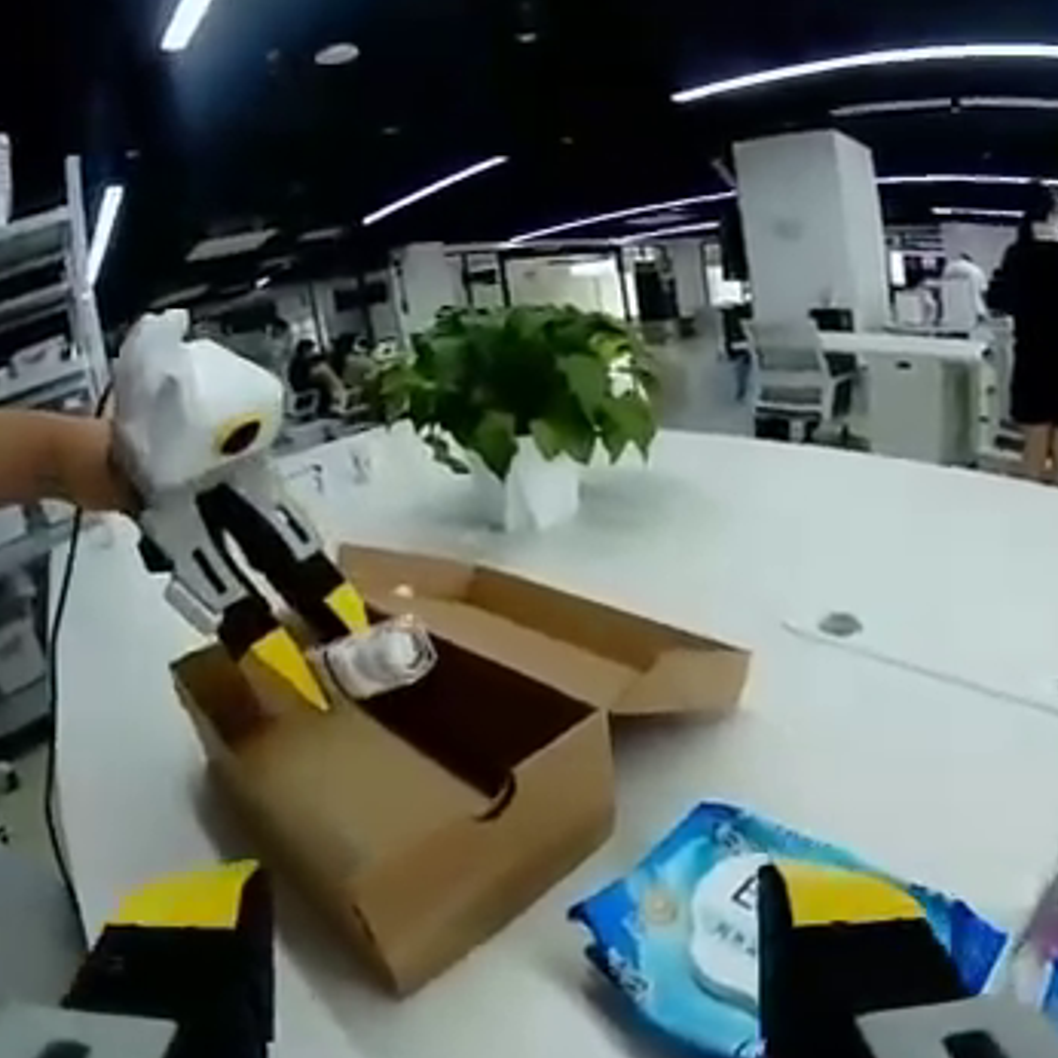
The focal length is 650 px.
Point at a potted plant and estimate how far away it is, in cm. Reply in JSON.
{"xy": [515, 395], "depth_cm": 72.6}
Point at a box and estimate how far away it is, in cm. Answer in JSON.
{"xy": [420, 876], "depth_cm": 24.8}
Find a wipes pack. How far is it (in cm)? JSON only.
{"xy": [671, 924], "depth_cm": 24.5}
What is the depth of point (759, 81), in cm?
296.1
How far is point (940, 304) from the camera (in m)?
4.045
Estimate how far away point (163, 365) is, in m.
0.239
